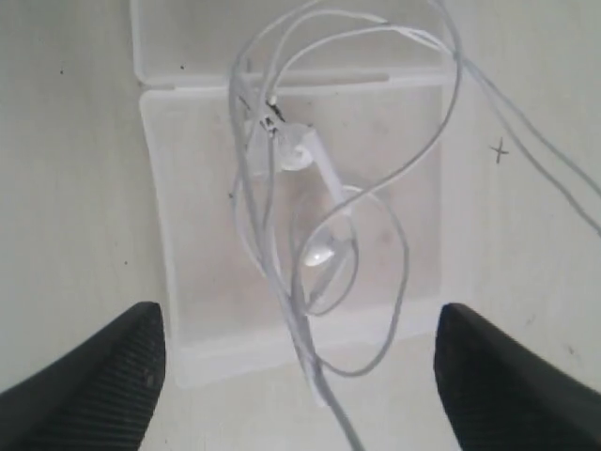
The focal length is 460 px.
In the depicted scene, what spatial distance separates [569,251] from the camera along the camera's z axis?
209 millimetres

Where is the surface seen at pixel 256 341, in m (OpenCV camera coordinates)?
(-0.016, 0.049, 0.172)

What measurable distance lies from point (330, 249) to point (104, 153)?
84 millimetres

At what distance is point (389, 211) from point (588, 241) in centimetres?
10.3

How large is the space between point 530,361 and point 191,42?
0.124 m

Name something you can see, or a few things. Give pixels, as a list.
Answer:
- clear case [189, 235]
- white earphone cable [320, 253]

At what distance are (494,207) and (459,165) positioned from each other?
25mm

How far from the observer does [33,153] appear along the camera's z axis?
0.138m

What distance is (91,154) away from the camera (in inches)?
5.63

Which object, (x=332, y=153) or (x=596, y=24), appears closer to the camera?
(x=332, y=153)

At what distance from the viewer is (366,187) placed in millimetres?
172

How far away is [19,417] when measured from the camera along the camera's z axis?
0.222ft

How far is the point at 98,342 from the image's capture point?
0.093 m

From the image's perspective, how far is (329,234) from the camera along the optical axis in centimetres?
17.1

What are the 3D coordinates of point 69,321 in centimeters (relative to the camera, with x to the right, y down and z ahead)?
(-7.4, 3.7, 15.1)

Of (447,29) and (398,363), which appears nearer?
(447,29)

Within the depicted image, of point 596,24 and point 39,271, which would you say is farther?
point 596,24

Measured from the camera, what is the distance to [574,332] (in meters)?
0.220
